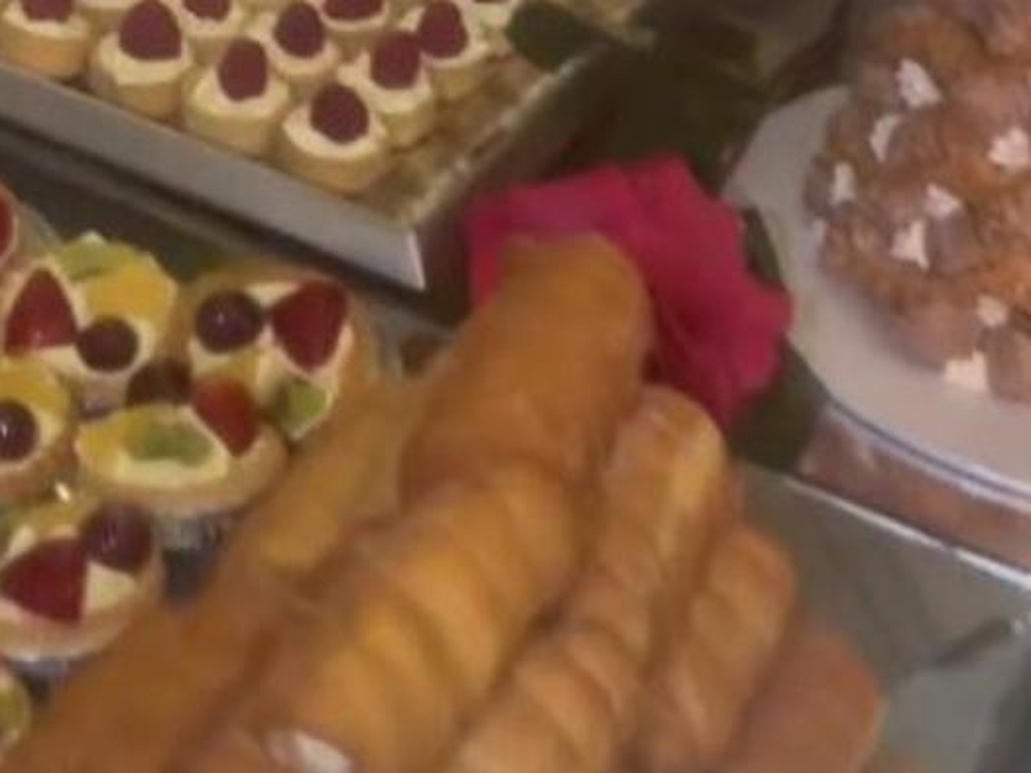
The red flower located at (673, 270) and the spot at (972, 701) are 16 cm apart.
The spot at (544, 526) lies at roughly 125 cm from the camera.
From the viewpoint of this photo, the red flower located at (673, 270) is 142 cm away.
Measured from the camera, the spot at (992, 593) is 140 cm away.
